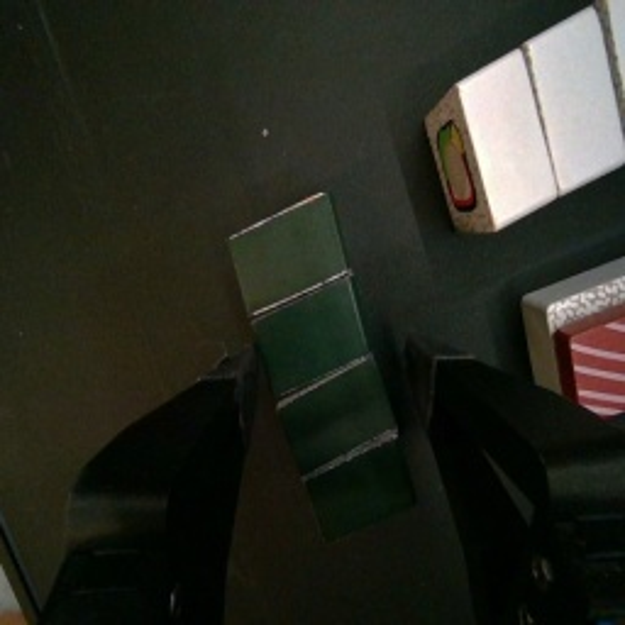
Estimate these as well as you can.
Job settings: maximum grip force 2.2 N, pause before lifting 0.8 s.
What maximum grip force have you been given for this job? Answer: The maximum grip force is 2.2 N.
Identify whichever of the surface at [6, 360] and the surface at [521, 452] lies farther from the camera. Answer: the surface at [6, 360]
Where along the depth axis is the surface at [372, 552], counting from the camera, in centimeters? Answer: roughly 17.5cm
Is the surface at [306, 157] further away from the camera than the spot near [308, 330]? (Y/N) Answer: Y
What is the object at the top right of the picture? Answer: A row of white-topped blocks
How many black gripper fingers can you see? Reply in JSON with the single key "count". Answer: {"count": 2}
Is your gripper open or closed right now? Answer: Your gripper is open.
